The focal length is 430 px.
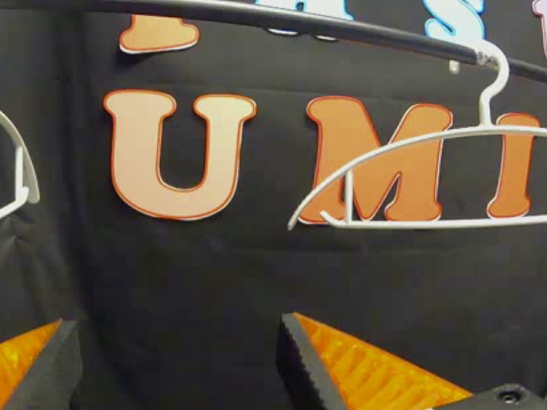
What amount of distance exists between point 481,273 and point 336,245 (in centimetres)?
37.5

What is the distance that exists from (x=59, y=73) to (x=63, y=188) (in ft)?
1.04

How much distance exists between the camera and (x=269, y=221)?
35.59 inches

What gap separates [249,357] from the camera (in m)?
0.96

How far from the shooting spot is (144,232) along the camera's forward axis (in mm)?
914

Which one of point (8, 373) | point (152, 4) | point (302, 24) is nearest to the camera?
point (8, 373)

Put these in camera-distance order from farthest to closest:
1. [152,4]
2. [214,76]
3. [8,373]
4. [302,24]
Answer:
[214,76]
[302,24]
[152,4]
[8,373]

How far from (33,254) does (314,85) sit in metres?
0.79

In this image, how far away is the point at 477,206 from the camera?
0.92 metres

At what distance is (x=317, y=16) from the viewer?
0.29 meters

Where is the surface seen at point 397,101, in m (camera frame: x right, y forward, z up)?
(0.281, 0.889, 0.243)

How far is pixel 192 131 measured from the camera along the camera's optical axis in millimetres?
875

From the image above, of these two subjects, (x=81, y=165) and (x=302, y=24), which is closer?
(x=302, y=24)

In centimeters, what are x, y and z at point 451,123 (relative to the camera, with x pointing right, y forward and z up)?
(41.3, 89.3, 18.8)

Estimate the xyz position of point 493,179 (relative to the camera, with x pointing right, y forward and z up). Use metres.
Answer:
(0.529, 0.923, 0.044)

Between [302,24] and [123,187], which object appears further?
[123,187]

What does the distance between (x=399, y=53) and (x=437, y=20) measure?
0.502 ft

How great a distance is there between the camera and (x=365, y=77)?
88.1 centimetres

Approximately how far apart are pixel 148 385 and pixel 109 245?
0.44m

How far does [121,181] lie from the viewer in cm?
89.0

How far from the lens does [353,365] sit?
126 millimetres

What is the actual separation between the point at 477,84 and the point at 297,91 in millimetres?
439

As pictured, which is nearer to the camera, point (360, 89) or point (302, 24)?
point (302, 24)
